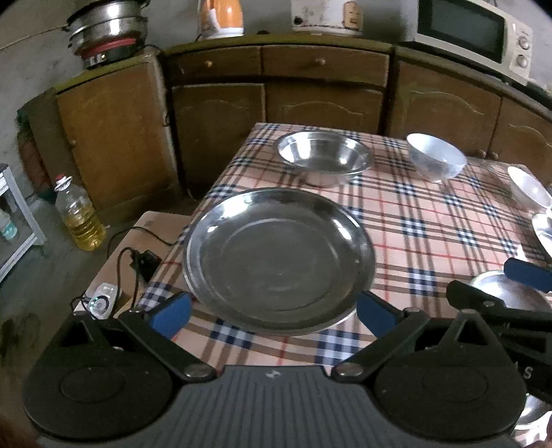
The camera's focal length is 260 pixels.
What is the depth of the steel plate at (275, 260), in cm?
28.1
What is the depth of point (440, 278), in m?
0.274
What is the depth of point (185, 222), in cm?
53.7
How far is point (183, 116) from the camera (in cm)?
85.9
